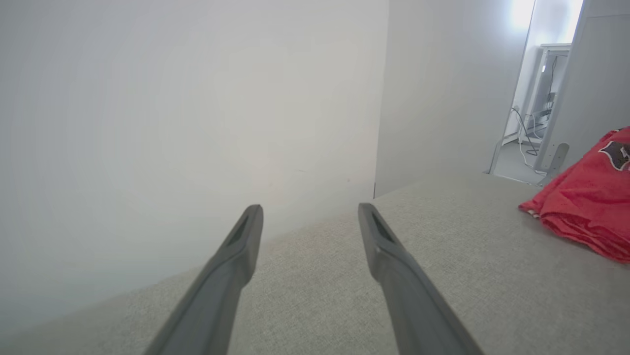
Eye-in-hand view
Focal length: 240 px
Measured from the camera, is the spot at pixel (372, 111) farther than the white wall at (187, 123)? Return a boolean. true
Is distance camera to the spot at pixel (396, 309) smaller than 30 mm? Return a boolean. false
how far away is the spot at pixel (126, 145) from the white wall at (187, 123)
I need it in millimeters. Around 93 mm, point to point.
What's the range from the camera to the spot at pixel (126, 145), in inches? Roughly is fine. The depth is 14 in.
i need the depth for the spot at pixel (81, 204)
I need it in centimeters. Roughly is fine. 35 cm from the camera.
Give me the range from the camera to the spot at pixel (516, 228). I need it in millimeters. Around 323 mm.
